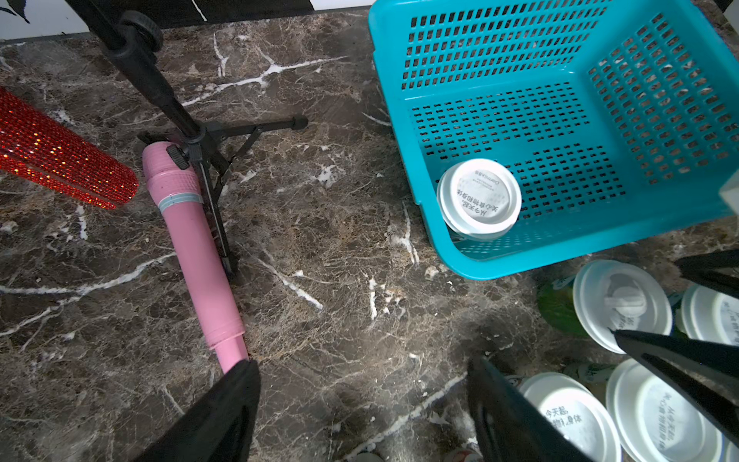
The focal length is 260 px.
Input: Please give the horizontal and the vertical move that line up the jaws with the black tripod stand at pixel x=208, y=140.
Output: Translate 0.139 m left and 0.046 m up.
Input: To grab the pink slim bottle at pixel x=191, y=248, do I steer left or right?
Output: For the pink slim bottle at pixel x=191, y=248, it's left.
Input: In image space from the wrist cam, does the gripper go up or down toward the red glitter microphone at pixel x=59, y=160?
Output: Looks like up.
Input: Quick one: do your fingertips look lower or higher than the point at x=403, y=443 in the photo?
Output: In the photo, the fingertips appear higher than the point at x=403, y=443.
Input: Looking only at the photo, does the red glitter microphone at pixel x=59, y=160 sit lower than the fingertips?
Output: No.
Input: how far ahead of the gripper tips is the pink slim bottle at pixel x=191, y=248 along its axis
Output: 0.146 m.
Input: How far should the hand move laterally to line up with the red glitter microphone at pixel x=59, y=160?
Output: It's 0.198 m left.
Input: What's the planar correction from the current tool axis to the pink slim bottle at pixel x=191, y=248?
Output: Aligning the claw with the pink slim bottle at pixel x=191, y=248 in gripper coordinates takes 0.161 m left and 0.041 m down.
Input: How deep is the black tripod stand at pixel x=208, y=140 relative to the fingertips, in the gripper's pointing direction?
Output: 0.177 m in the pointing direction.
